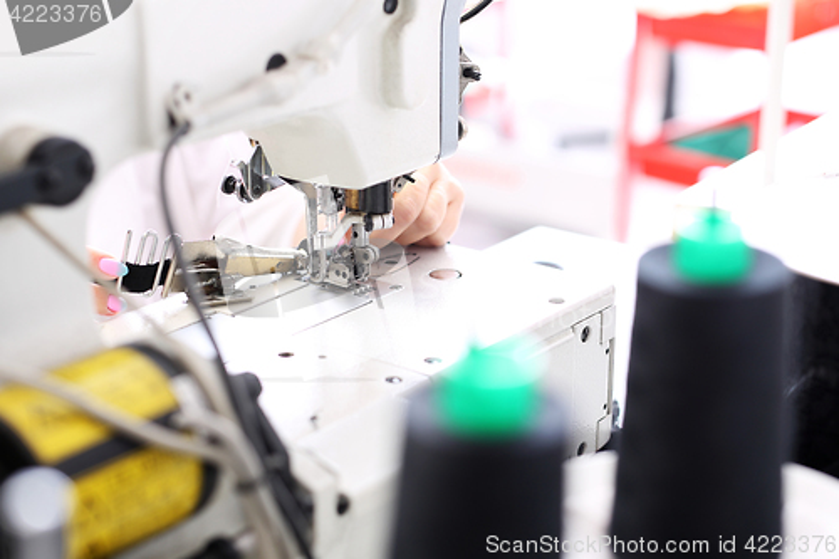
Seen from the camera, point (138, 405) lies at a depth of 71.1 centimetres.
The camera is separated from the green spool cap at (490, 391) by 59.9 centimetres.
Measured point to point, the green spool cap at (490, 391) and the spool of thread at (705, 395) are 14.4 centimetres apart.
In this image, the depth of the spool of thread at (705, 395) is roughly 68.9 centimetres.
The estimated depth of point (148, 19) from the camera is 82.9 centimetres.
